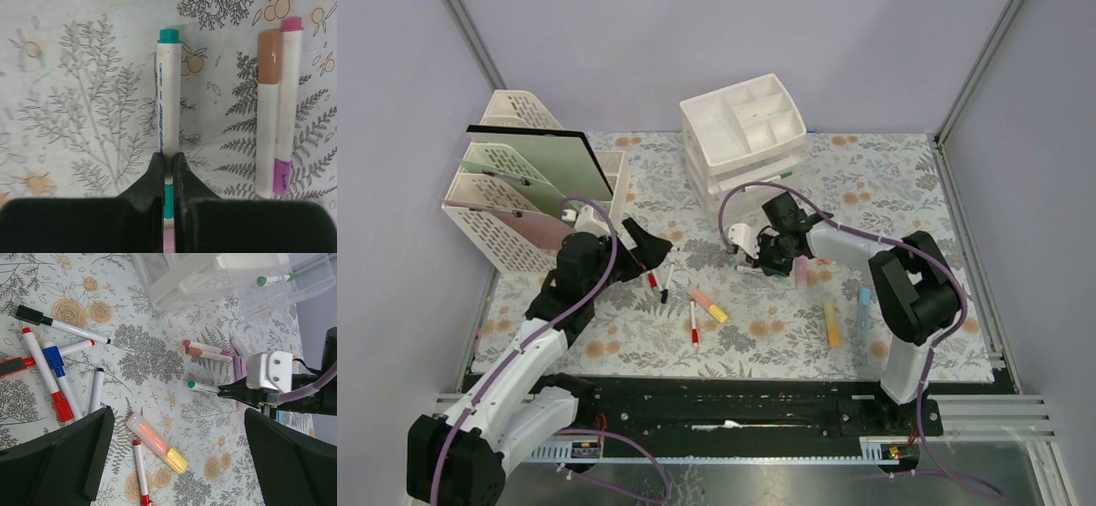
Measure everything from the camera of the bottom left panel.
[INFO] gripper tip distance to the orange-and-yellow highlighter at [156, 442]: 18 cm.
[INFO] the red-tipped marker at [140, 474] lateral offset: 5 cm to the left.
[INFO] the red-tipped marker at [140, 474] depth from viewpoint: 30 cm.
